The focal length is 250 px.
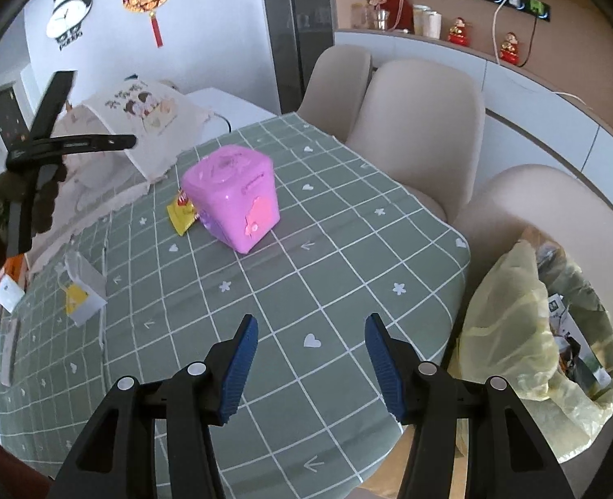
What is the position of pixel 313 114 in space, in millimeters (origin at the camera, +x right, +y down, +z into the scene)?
(30, -638, 1071)

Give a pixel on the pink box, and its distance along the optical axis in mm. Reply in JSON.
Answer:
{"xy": [233, 195], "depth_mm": 210}

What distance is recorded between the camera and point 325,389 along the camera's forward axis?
0.597ft

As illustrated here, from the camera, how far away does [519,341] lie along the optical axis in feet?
0.41

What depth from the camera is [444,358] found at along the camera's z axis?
19.6 cm

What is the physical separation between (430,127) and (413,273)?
642mm

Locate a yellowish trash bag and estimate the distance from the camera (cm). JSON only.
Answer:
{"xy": [511, 334], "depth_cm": 13.6}

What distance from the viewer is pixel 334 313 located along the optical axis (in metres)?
0.23

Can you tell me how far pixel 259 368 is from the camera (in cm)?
19.8

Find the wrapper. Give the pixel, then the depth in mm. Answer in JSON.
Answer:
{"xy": [182, 216], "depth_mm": 314}

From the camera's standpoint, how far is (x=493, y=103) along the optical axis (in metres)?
0.55

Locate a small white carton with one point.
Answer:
(82, 289)

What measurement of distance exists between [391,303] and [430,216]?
0.14 metres

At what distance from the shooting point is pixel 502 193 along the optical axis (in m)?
0.22

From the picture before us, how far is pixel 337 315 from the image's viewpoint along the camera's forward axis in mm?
223

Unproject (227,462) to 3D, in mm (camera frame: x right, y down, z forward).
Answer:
(-66, 173, 144)

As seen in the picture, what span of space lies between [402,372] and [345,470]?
5.64 inches

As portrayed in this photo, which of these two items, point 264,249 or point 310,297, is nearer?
point 310,297

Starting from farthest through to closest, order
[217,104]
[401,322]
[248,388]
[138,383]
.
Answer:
[217,104] > [401,322] > [248,388] > [138,383]

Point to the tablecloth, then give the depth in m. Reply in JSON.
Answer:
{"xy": [270, 302], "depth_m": 0.238}

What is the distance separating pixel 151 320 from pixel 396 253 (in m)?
0.28

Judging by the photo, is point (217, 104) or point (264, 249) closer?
point (264, 249)
